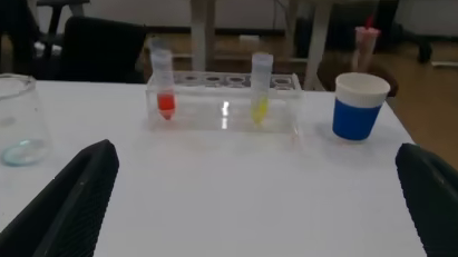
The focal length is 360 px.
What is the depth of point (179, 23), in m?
3.365
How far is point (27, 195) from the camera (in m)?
0.454
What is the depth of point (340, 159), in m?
0.532
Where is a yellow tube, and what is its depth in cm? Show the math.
Location: (259, 91)
Opposite edges: (258, 124), (262, 52)
Apparent span = √((262 − 258)² + (124 − 52)²) = 72 px
Physical span ≈ 11.1 cm
Distance = focal length × physical span / apparent span = 360 × 11.1 / 72 = 55.5 cm
